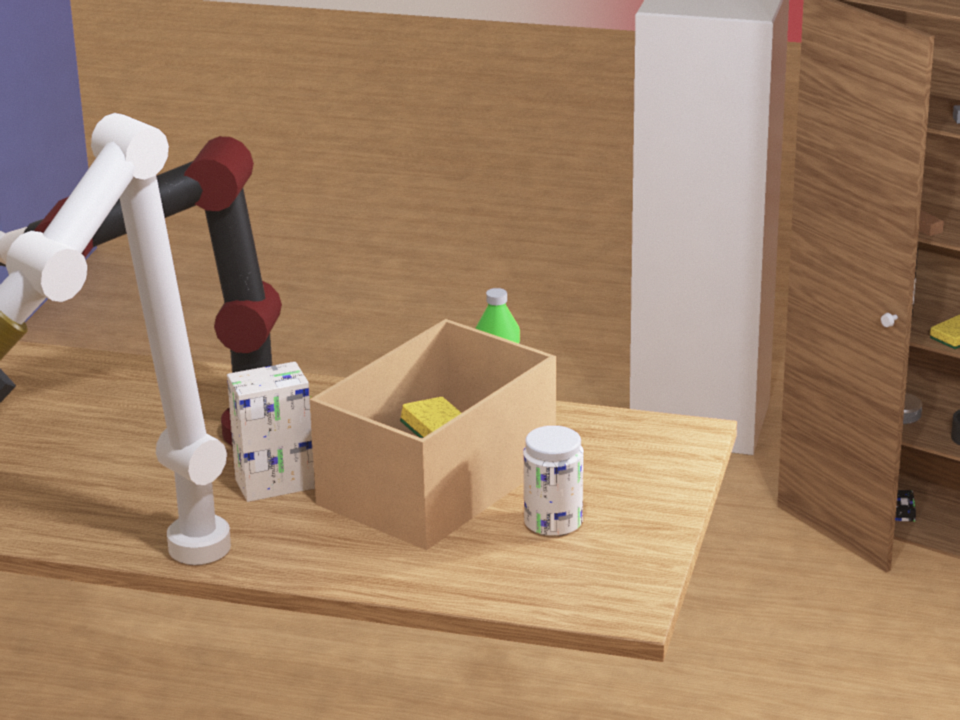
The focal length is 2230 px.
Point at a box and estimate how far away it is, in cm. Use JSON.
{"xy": [271, 431], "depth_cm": 311.6}
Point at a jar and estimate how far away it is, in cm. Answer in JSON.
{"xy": [553, 481], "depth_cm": 301.2}
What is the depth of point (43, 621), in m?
4.56
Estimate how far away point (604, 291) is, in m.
5.86
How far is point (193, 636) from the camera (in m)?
4.51
